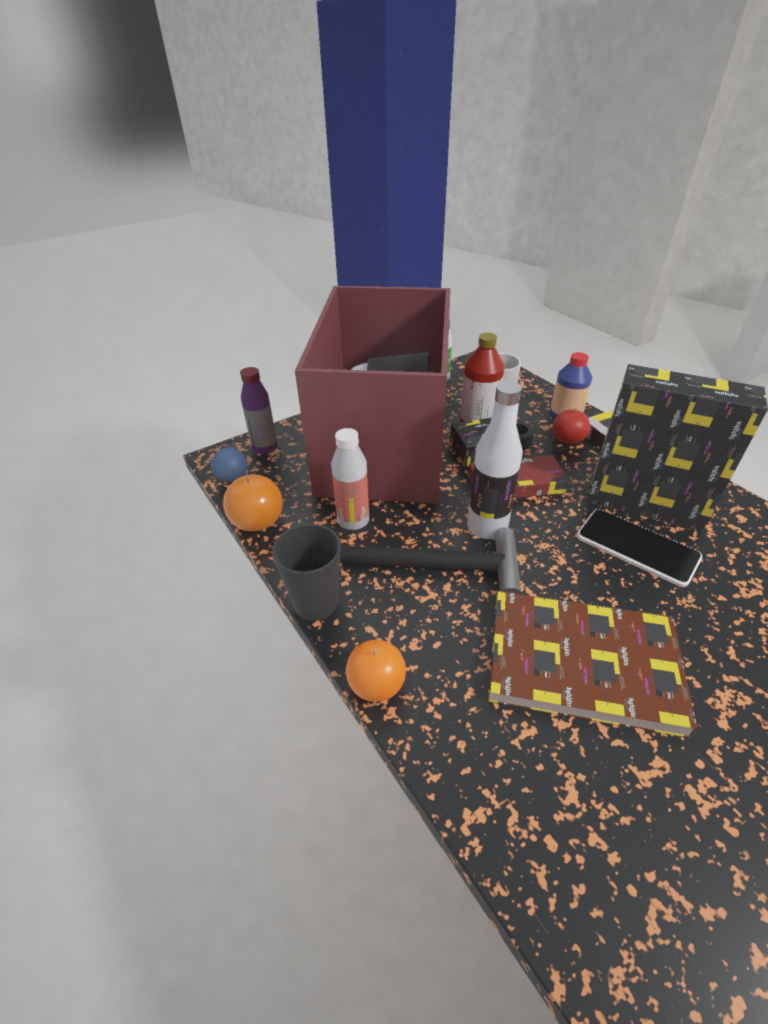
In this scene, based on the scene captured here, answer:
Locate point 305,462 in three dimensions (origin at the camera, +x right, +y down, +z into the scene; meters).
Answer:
(-0.134, -0.085, 0.931)

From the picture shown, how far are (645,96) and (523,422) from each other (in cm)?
204.8

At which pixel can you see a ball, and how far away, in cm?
(229, 464), 85.6 cm

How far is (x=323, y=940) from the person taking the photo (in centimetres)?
96.4

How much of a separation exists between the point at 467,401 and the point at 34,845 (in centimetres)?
121.0

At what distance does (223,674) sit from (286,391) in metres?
1.368

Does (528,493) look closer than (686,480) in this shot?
No

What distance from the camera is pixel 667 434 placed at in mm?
722

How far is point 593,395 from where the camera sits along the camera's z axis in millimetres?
2290

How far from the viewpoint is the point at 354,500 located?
770 millimetres

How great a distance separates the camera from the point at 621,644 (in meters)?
0.632

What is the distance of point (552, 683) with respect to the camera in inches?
23.51

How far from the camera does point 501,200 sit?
3350mm

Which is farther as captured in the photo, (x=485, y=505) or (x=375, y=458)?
(x=375, y=458)

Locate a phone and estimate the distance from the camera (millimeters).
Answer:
(640, 547), 760 millimeters

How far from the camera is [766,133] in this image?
246.2 centimetres

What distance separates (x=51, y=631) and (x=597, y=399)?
2.110 meters

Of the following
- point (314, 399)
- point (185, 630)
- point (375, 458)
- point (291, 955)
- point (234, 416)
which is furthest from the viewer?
point (234, 416)

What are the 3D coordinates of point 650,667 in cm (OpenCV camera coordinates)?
(29.9, 17.4, 60.9)
